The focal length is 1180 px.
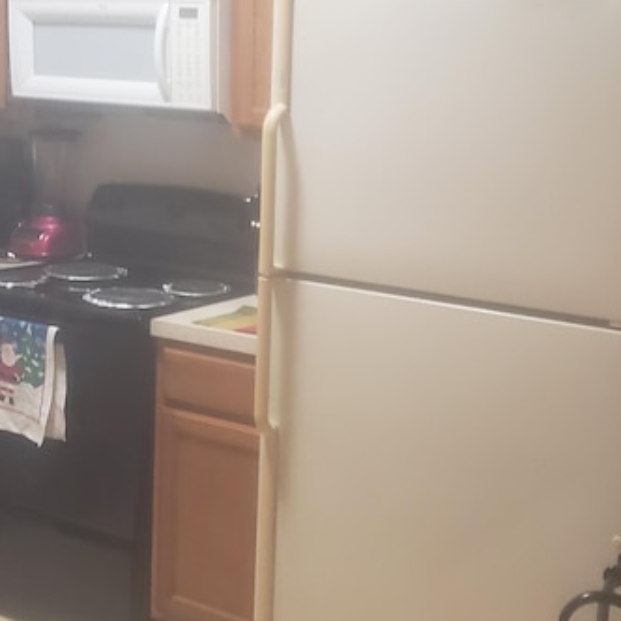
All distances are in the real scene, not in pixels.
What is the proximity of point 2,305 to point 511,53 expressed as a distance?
1565mm

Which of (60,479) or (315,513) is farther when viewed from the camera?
(60,479)

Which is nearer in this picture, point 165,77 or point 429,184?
point 429,184

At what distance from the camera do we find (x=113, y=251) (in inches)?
139

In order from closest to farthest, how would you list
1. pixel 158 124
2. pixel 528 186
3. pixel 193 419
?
pixel 528 186
pixel 193 419
pixel 158 124

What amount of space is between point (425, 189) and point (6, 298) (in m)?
1.30

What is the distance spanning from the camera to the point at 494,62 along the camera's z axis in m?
2.06

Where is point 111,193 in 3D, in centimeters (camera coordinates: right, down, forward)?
(-60, -35, 354)

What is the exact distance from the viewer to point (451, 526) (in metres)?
2.25

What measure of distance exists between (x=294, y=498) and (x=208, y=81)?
3.66 ft

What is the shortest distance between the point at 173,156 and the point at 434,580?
168 cm

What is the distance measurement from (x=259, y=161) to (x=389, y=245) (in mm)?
1163

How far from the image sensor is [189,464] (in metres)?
2.87

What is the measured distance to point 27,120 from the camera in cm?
380

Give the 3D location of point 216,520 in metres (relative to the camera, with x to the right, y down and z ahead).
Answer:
(-0.22, 0.49, 2.85)

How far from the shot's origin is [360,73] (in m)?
2.21

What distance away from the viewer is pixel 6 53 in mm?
3415

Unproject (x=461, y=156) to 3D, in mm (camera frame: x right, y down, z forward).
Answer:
(274, -280, 2125)

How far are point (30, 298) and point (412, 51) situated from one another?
50.7 inches

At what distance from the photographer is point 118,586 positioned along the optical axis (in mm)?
2966

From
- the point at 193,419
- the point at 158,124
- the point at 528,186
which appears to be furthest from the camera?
the point at 158,124

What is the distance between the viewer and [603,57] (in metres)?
1.96

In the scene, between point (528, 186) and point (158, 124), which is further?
point (158, 124)
